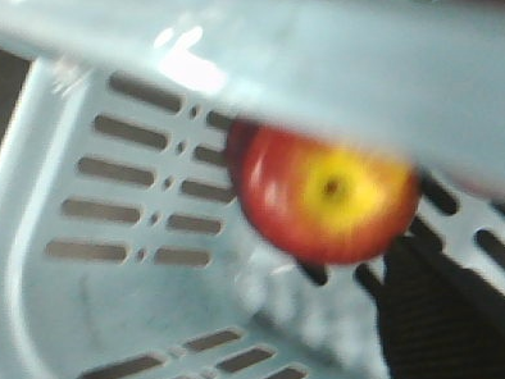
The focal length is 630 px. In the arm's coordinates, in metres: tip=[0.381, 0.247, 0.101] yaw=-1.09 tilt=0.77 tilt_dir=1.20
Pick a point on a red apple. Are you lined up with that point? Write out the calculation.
Red apple: pixel (324, 196)
Going straight down, the gripper lands at: (380, 263)
Offset right in the image ≈ -0.014 m
Offset up in the image ≈ 0.023 m
Image right, in the arm's axes = (cos(yaw), sin(yaw)) = (cos(-1.09), sin(-1.09)) = (0.462, -0.887)
Image up, in the arm's axes = (-sin(yaw), cos(yaw)) = (0.887, 0.462)
Move = offset right · image right + offset up · image up = -0.014 · (0.462, -0.887) + 0.023 · (0.887, 0.462) = (0.014, 0.023) m
Goal = tip + move = (0.381, 0.247) + (0.014, 0.023) = (0.395, 0.270) m
Distance to move = √(0.014² + 0.023²) = 0.027 m
Lined up (within 0.02 m)? 0.027 ≥ 0.02, so no
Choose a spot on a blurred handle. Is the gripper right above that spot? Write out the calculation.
Blurred handle: pixel (199, 26)
Going straight down, the gripper lands at: (380, 263)
Offset right in the image ≈ 0.020 m (measured in the arm's xy plane; from this camera angle, the point appears left of the landing spot)
Offset up in the image ≈ 0.037 m
Image right, in the arm's axes = (cos(yaw), sin(yaw)) = (cos(-1.09), sin(-1.09)) = (0.462, -0.887)
Image up, in the arm's axes = (-sin(yaw), cos(yaw)) = (0.887, 0.462)
Move = offset right · image right + offset up · image up = 0.020 · (0.462, -0.887) + 0.037 · (0.887, 0.462) = (0.042, -0.001) m
Goal = tip + move = (0.381, 0.247) + (0.042, -0.001) = (0.423, 0.246) m
Distance to move = √(0.042² + (-0.001)²) = 0.042 m
Lined up (within 0.02 m)? 0.042 ≥ 0.02, so no
